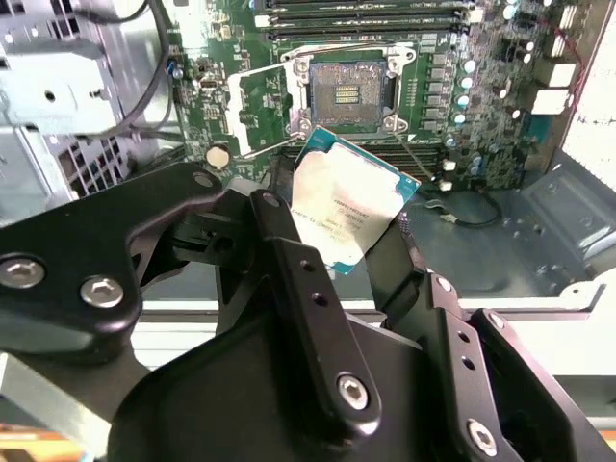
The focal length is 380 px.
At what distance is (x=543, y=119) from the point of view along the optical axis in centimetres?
30.3

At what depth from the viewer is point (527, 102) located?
289 mm

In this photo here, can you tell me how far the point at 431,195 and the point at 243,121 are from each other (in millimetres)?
183

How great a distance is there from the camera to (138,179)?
3.61 inches

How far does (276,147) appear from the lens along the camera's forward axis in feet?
1.101

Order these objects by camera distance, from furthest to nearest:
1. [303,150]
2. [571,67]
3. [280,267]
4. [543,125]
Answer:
[543,125], [571,67], [303,150], [280,267]

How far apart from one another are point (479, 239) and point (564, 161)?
8.4 centimetres

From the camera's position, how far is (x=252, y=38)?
0.936 feet

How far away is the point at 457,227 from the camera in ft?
1.027

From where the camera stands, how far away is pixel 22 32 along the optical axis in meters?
0.233

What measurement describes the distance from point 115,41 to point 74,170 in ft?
0.363

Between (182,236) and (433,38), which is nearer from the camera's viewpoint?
(182,236)

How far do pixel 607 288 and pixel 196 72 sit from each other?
319 mm

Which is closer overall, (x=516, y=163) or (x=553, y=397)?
(x=553, y=397)

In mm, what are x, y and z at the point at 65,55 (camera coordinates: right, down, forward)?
(-140, -101, 219)

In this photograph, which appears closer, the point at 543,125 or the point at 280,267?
the point at 280,267

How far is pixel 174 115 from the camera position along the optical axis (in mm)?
335

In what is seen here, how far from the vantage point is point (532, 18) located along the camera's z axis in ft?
0.874

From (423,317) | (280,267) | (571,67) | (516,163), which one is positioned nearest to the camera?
(280,267)

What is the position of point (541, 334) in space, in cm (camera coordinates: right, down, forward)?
(15.1, 6.8, 24.4)

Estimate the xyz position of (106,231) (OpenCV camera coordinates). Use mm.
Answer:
(-39, 1, 74)

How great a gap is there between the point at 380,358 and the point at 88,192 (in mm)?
293
